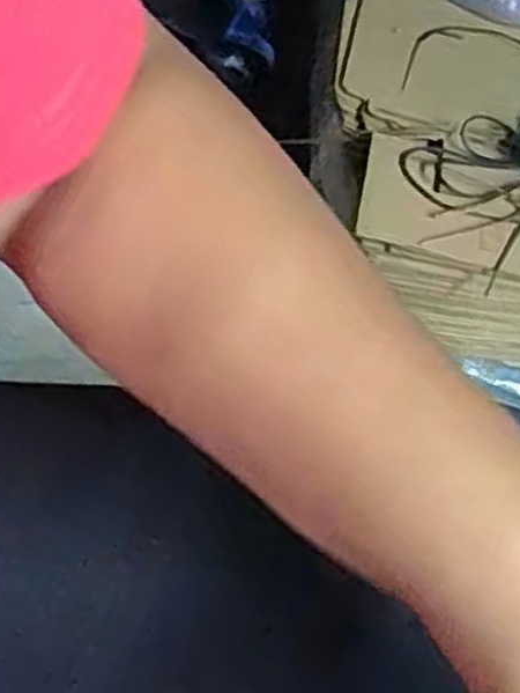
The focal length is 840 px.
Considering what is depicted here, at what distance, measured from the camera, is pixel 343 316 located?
0.718ft

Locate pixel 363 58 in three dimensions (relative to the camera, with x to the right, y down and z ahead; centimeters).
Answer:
(6.7, -18.7, 53.2)

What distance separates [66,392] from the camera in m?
0.382

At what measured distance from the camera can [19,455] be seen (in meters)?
0.377

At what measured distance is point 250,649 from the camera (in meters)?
0.355

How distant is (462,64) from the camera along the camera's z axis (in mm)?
530

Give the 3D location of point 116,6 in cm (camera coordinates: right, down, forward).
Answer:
(-4.3, -10.0, 23.7)

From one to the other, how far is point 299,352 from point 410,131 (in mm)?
293

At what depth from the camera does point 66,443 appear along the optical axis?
377 millimetres

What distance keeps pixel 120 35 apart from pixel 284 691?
0.257m

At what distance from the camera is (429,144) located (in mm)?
460

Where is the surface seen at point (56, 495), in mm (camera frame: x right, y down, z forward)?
(-89, 63, 370)

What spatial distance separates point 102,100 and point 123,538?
0.666ft

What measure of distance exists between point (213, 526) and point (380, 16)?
1.167 ft

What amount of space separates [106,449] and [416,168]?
21.5 centimetres

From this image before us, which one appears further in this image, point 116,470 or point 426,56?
point 426,56

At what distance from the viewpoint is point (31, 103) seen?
0.212 meters

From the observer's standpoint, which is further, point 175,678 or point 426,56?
point 426,56

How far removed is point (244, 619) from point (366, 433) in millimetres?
176

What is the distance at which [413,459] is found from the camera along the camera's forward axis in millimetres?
205
